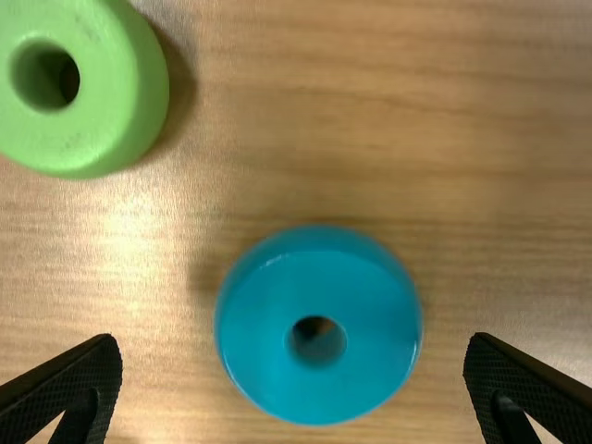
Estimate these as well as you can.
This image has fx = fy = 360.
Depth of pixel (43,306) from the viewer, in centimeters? ~12.6 cm
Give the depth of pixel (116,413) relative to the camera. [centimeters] ~13.5 cm
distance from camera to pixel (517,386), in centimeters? ~7.3 cm
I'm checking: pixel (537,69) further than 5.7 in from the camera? no
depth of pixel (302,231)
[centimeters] ~10.2 cm
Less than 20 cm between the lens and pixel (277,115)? yes
